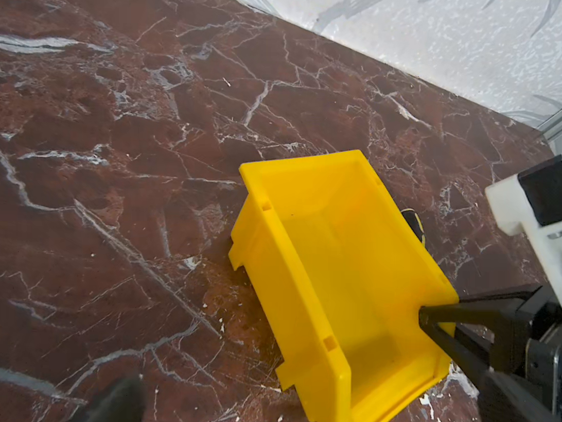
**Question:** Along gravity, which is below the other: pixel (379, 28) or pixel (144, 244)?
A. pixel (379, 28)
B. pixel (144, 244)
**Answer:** B. pixel (144, 244)

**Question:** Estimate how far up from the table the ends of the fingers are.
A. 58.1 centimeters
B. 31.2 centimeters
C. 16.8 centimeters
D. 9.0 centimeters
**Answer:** C. 16.8 centimeters

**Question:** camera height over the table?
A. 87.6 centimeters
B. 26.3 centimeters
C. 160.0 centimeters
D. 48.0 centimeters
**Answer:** B. 26.3 centimeters

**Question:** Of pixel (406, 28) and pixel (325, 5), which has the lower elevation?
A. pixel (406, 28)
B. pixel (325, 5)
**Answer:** B. pixel (325, 5)

